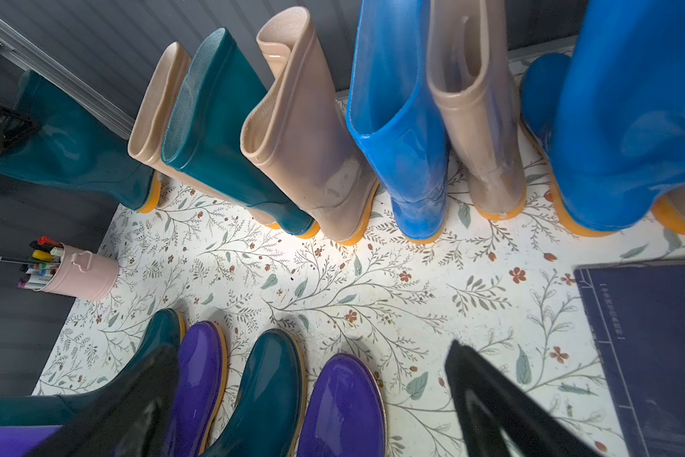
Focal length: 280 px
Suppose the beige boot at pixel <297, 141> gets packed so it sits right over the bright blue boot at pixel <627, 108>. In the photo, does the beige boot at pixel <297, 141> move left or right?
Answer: right
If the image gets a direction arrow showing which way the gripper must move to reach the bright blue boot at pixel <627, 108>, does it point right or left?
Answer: right
